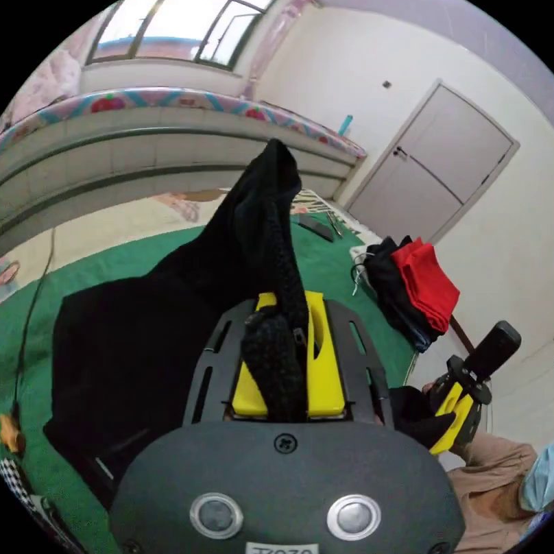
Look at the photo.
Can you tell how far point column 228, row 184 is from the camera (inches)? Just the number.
56.7
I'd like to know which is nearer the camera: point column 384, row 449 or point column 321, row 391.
point column 384, row 449
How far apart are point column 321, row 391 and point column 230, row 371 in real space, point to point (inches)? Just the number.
1.5
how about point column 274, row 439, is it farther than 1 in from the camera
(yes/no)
yes
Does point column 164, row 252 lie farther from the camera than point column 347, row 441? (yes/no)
yes
